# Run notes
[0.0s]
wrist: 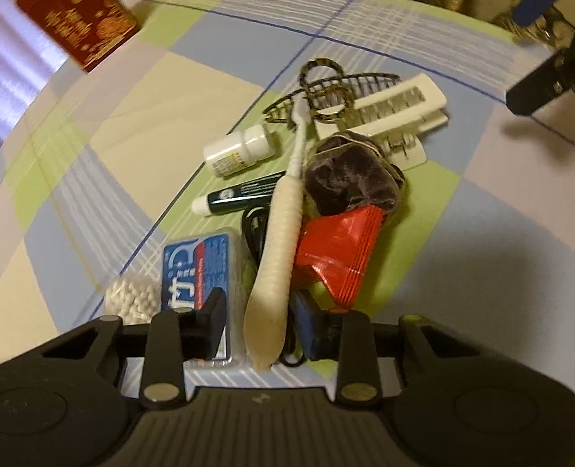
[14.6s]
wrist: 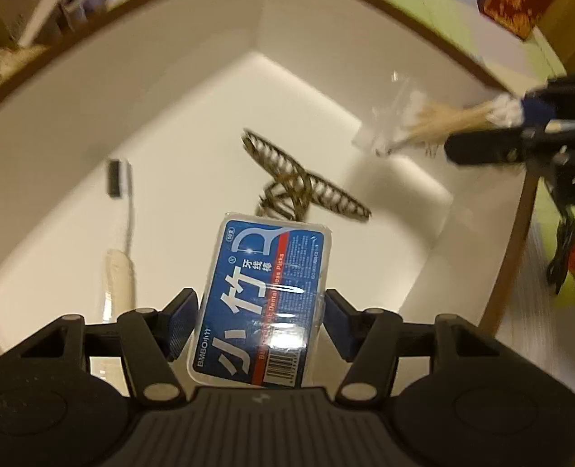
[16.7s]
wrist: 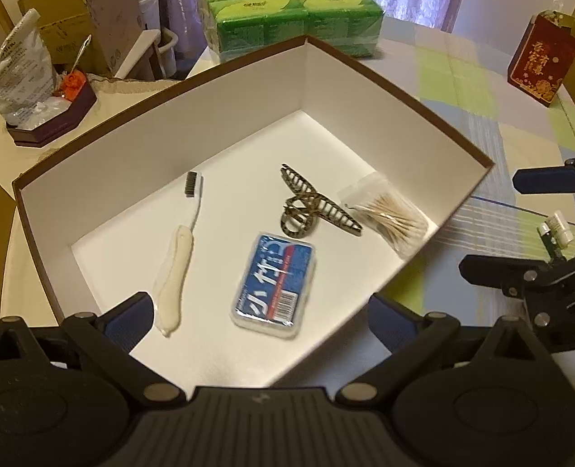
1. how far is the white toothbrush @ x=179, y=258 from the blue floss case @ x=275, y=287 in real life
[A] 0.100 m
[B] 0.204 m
A
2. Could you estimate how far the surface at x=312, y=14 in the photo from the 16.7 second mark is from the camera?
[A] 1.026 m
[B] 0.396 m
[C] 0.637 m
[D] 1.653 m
B
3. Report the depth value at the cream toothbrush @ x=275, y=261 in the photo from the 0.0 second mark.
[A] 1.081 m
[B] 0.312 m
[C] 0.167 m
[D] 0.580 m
C
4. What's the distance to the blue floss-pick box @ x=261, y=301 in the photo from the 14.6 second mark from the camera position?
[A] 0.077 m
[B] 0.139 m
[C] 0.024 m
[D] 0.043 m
B
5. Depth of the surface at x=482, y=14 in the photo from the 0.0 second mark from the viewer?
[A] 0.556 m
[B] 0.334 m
A
